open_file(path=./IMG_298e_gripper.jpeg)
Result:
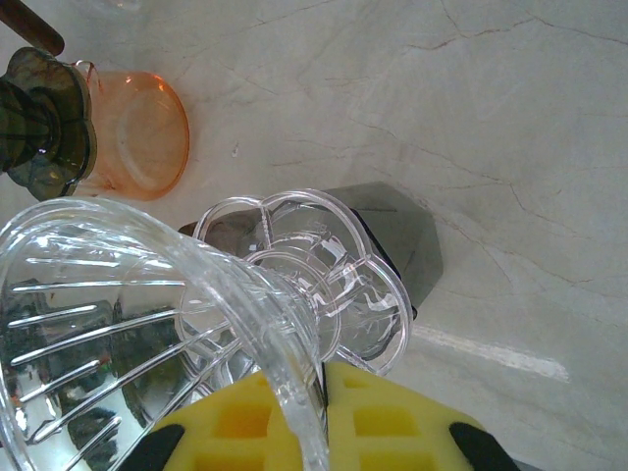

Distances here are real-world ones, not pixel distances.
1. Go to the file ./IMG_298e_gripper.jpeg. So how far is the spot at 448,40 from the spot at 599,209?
12.2 cm
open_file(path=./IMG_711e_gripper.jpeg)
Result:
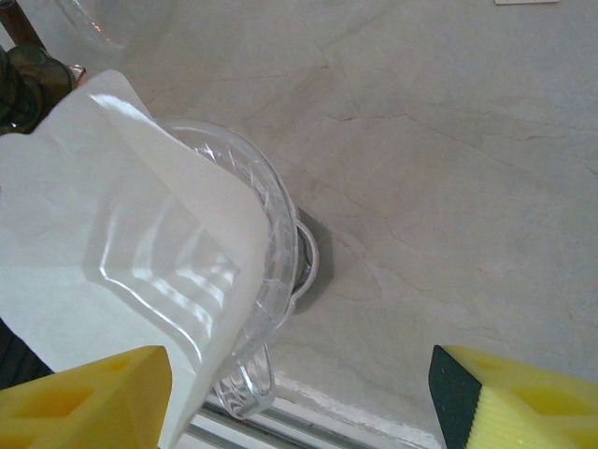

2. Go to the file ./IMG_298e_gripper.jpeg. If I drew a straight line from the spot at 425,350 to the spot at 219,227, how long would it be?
15.3 cm
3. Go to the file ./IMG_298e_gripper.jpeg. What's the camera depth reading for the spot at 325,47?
25.2 cm
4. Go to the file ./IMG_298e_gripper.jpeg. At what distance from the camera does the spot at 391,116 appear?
23.9 cm
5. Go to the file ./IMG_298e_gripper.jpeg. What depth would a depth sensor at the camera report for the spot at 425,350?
25.0 cm
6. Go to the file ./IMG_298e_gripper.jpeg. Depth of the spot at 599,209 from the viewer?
19.8 cm
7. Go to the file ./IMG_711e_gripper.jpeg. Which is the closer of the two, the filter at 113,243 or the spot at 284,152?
The filter at 113,243
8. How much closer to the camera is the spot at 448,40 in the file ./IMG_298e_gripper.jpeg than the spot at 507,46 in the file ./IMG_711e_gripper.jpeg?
6.8 cm
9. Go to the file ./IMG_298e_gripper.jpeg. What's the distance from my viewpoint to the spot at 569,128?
19.9 cm
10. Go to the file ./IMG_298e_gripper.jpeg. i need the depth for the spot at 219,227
21.4 cm
